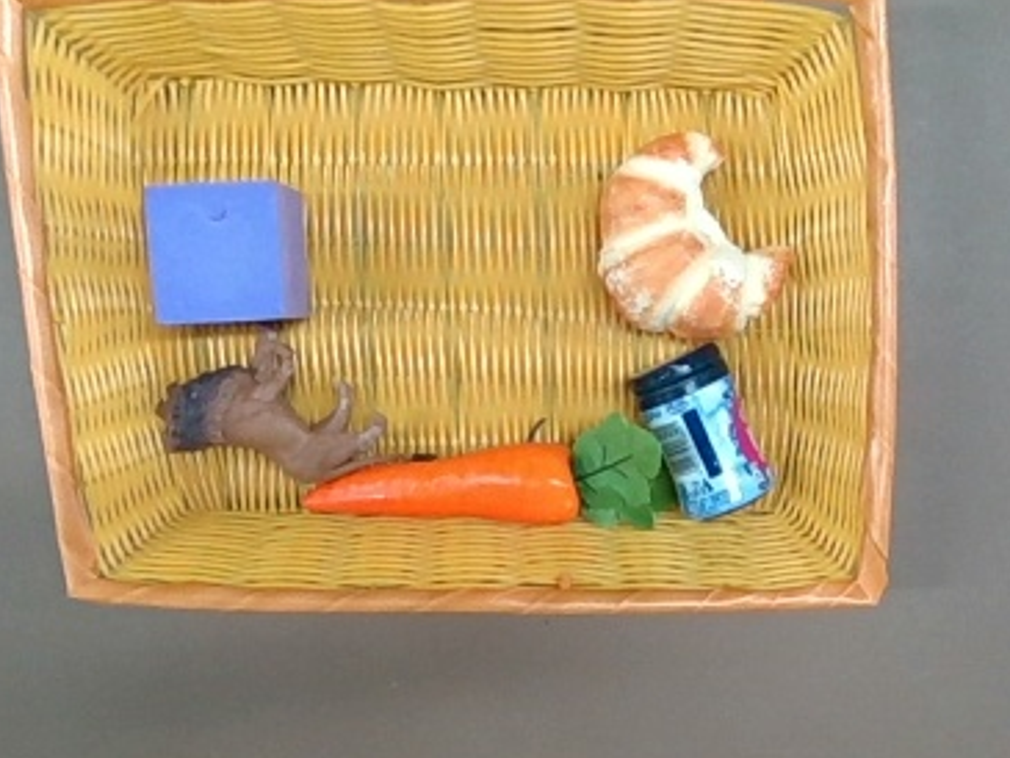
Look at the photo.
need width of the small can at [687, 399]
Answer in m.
0.041 meters.
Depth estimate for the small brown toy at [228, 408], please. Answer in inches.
20.8 inches.
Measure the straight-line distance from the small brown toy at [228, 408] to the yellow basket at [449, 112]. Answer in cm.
18.3 centimeters.
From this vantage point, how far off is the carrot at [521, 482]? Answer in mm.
529 millimeters.
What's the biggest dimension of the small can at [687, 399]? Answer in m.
0.077 meters.
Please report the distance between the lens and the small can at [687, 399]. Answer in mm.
511 millimeters.
